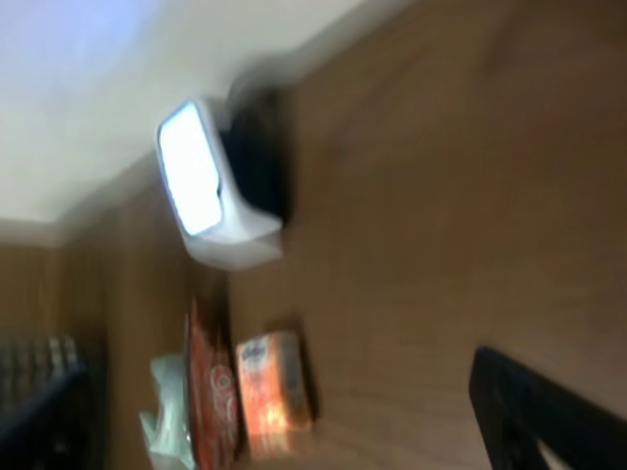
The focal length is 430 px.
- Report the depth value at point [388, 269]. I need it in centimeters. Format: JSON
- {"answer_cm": 30.8}
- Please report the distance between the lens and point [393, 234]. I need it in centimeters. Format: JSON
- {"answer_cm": 30.7}
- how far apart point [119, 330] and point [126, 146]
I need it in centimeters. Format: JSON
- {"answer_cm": 30.0}
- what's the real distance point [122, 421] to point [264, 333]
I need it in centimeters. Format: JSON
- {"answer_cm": 37.3}
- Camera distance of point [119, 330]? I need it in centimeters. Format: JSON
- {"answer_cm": 64.6}
